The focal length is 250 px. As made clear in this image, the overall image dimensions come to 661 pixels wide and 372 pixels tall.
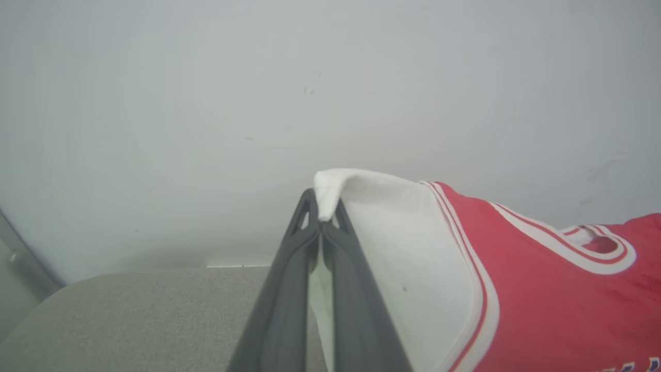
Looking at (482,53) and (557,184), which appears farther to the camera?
(557,184)

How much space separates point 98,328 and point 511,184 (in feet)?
2.46

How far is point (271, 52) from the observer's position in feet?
1.32

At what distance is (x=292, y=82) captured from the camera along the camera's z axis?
1.392 feet

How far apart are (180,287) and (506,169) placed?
0.64m

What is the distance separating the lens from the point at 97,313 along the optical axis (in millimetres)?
320

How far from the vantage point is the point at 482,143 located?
49.0cm

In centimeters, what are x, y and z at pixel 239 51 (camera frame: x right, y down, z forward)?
(-13.9, -20.1, 39.9)

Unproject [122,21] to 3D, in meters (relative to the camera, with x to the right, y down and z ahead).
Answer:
(-0.314, -0.239, 0.370)

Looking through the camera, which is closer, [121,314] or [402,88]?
[121,314]

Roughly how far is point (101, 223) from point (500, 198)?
90.4 centimetres

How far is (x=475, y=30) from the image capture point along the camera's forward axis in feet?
1.30

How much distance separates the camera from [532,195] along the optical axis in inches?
21.97

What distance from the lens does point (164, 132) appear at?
458 mm

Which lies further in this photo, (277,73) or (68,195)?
(68,195)

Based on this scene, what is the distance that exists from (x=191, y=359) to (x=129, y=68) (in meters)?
0.44

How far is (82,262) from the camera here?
618 millimetres
